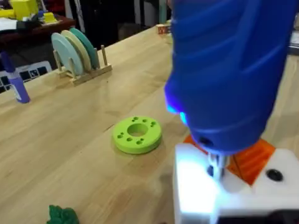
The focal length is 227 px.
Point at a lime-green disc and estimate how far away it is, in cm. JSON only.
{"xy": [137, 135], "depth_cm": 42.8}
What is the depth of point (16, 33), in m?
1.269
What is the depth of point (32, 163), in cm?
37.7
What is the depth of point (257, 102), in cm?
10.7
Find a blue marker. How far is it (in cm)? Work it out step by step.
Pixel: (17, 84)
Endpoints: (3, 51), (25, 102)
Span in the image = sqrt((25 - 3)^2 + (102 - 51)^2) = 56 px
True span ≈ 11.7 cm
Depth = focal length * true span / span in the image = 227 * 11.7 / 56 = 47.4 cm
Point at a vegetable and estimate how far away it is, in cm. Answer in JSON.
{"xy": [62, 214], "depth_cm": 27.6}
